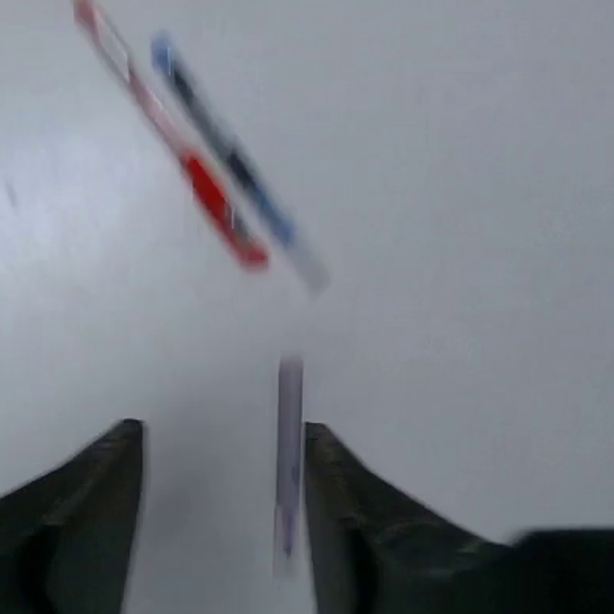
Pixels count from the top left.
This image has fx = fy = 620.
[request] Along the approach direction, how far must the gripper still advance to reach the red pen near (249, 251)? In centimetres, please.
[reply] Something like 17.1 cm.
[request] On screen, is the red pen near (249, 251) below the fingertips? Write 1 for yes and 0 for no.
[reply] 0.
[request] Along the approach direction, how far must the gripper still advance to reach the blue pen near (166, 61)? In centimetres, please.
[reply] Something like 23.4 cm.
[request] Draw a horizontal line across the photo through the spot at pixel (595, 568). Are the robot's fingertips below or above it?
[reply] In the photo, the robot's fingertips are above the spot at pixel (595, 568).
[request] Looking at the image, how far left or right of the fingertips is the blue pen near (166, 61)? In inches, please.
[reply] Close to 1.4 in left.
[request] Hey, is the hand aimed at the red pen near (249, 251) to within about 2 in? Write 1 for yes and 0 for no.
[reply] 0
